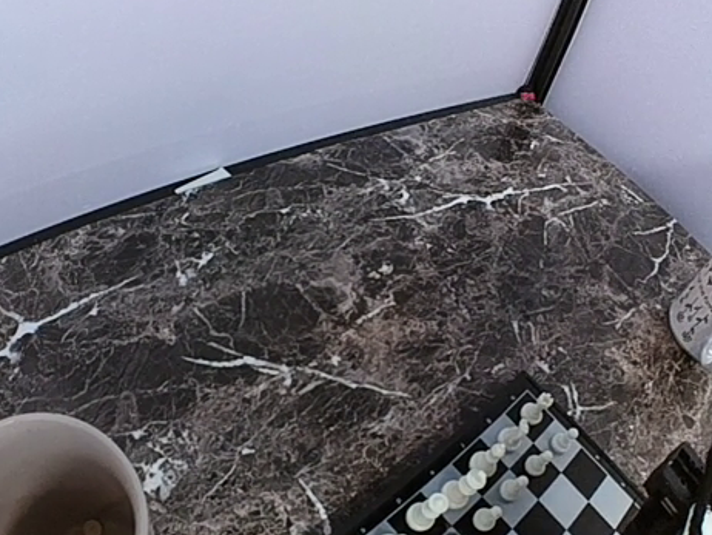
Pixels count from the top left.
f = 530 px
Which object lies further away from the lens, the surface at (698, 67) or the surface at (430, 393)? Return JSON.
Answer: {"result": "surface at (698, 67)"}
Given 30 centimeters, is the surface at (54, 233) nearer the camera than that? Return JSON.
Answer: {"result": false}
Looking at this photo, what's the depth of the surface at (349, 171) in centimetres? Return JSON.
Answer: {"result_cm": 55.3}
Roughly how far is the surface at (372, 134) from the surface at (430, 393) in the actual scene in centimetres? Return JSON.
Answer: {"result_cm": 33.2}
